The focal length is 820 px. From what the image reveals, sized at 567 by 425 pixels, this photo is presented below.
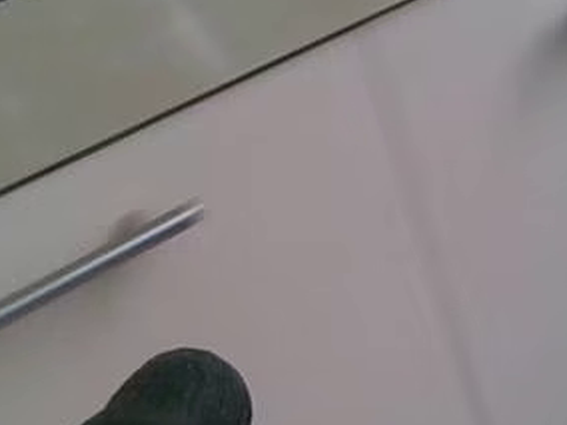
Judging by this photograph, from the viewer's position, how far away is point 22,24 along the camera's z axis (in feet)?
1.20

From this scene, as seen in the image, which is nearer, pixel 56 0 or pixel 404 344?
pixel 56 0

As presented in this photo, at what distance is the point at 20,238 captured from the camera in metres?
0.39

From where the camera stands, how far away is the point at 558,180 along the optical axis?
51.5cm

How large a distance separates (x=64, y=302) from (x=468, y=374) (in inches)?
10.98

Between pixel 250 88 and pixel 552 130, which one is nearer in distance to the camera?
pixel 250 88

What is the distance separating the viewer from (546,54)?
476mm

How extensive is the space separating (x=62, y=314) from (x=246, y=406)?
0.32 metres

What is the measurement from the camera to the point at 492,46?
18.15 inches

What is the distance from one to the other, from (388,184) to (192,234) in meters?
0.12

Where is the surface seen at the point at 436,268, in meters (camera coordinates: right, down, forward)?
(0.095, 0.035, 0.502)

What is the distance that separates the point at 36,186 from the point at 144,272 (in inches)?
2.64

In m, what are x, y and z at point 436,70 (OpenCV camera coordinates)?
(0.085, -0.078, 0.453)

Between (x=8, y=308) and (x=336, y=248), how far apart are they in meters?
0.17

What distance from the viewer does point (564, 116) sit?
0.50 meters

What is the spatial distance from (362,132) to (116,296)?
0.15 meters

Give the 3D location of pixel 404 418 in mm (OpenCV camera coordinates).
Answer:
(81, 140, 537)

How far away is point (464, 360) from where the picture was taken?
0.54 metres

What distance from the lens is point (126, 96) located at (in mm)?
390

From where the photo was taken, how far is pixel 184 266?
0.43 metres

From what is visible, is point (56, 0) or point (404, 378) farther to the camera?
point (404, 378)
